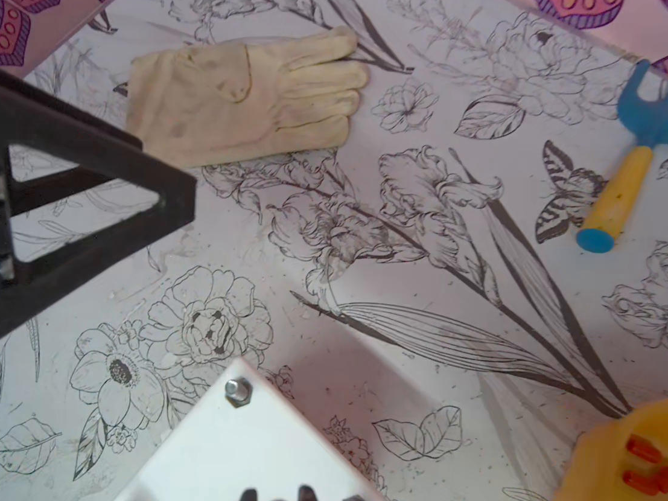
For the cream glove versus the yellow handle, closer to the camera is the yellow handle.
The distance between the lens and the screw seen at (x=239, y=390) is 0.218 metres.
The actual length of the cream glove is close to 0.240 metres.
